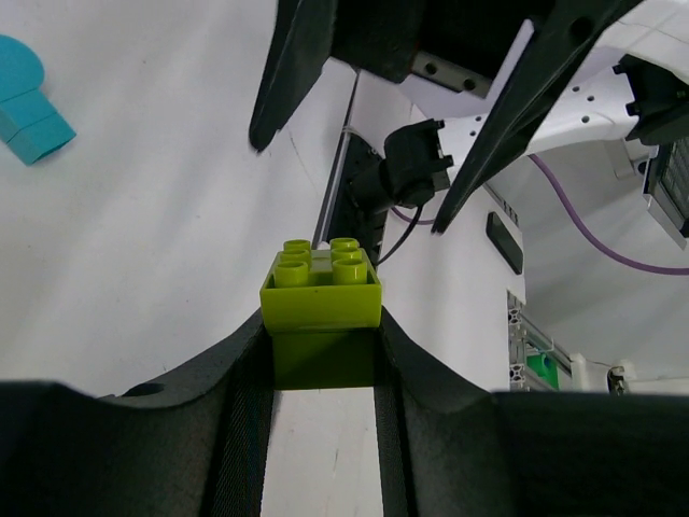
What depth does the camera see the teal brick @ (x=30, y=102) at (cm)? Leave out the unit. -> 29.8
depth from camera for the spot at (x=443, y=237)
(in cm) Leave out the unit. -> 76.5
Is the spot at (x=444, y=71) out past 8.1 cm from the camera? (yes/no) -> yes
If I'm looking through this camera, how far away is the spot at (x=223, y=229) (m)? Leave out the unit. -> 0.428
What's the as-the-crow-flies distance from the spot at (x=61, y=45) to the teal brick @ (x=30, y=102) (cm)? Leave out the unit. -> 9.7
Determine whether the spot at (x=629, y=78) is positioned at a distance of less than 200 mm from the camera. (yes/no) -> no
